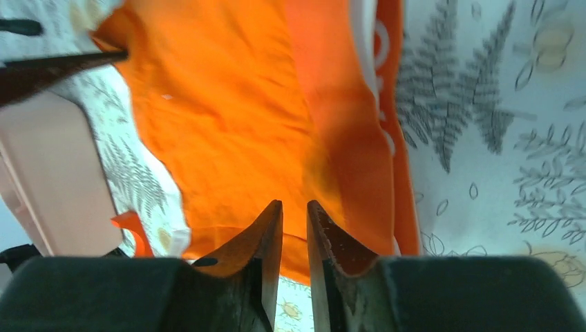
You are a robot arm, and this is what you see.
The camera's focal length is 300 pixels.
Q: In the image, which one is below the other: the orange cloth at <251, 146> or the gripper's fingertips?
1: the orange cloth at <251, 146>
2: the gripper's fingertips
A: 2
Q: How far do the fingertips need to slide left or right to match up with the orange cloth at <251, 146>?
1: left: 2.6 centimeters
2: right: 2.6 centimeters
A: 1
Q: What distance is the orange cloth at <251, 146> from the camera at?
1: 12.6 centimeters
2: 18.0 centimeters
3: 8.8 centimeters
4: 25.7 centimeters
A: 2
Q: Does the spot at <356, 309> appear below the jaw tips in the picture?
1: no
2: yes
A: 2
